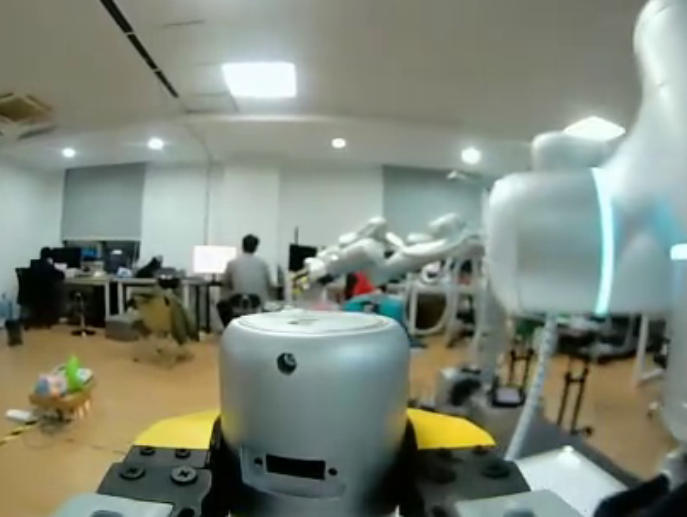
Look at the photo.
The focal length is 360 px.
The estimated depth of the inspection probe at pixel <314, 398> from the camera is 0.071 m.
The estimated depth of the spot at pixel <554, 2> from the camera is 1.504 m.
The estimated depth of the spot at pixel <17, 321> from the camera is 2.936 m.
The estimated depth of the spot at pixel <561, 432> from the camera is 0.558 m.
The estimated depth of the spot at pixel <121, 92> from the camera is 2.682 m.
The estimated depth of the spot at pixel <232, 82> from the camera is 2.813 m.
